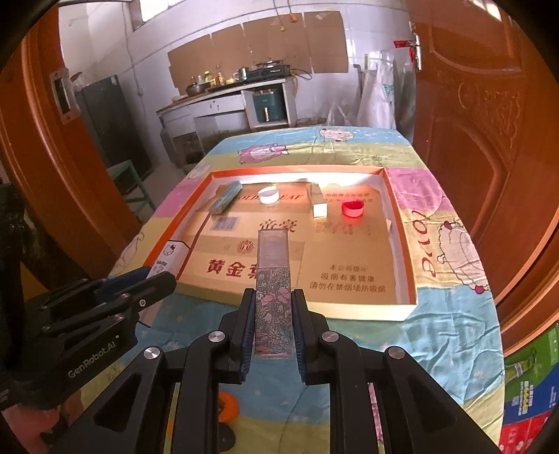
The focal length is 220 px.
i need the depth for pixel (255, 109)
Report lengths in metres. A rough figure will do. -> 1.54 m
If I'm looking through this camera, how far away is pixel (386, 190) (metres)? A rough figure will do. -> 0.27 m
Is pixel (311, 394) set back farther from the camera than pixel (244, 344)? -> Yes
